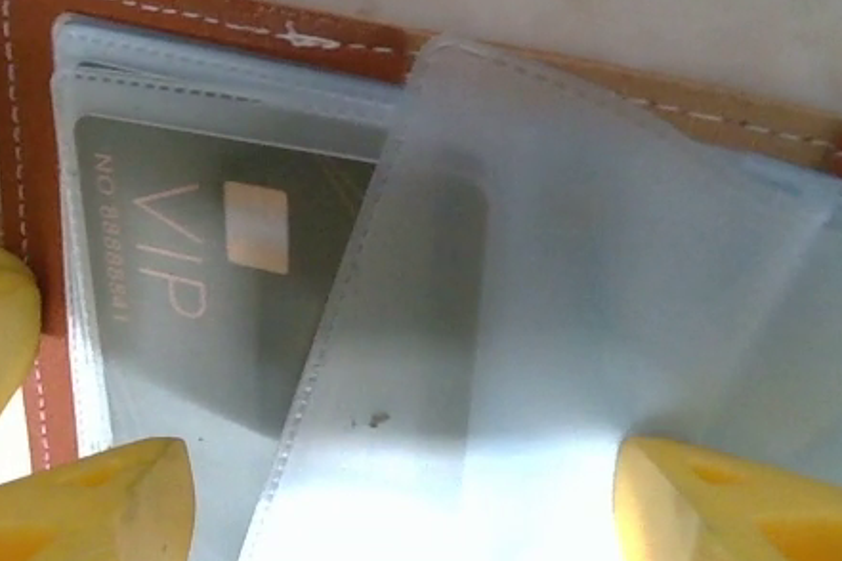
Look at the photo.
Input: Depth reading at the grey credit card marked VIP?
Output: About 9.9 centimetres.
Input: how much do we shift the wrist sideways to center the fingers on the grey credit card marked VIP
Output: Around 2.5 centimetres left.
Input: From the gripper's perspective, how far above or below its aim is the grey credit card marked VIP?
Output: Estimate: 2.4 centimetres up.
